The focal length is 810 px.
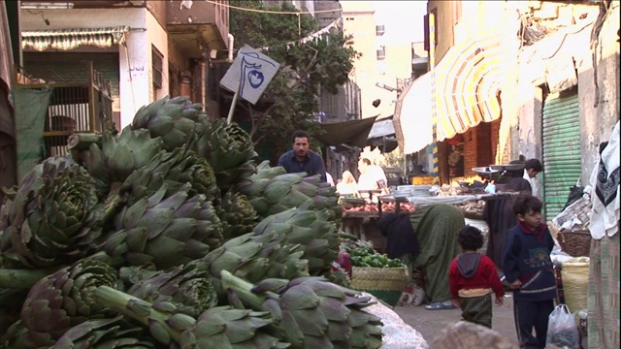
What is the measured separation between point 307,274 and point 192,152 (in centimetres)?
49

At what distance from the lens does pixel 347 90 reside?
5425cm

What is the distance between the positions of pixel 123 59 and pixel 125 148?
10791 mm

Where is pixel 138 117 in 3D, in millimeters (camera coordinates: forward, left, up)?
(2371, 503, 166)

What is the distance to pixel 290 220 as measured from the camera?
2217mm

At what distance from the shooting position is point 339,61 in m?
25.4

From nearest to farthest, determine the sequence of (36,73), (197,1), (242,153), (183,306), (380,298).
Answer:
1. (183,306)
2. (242,153)
3. (380,298)
4. (36,73)
5. (197,1)

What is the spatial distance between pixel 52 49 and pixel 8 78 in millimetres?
7277

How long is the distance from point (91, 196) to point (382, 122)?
26.3m

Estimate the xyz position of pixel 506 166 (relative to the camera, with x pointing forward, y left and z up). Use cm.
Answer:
(1108, -267, 11)

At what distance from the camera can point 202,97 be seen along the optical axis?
20062 millimetres

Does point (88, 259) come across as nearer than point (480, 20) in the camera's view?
Yes

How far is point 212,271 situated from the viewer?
190cm

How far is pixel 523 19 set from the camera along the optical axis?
13008mm

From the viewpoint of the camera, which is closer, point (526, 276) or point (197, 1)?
point (526, 276)

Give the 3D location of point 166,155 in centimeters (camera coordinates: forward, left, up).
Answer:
(214, 38, 5)

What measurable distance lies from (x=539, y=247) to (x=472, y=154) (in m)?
14.0

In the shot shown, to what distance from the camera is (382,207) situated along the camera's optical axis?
34.4ft

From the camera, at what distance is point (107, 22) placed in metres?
12.4

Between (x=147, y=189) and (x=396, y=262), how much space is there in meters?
5.71

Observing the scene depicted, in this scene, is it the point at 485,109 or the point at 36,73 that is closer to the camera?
the point at 36,73

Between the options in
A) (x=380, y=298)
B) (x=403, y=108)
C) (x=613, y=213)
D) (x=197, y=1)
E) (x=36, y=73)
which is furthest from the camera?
(x=403, y=108)

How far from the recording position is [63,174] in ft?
6.47
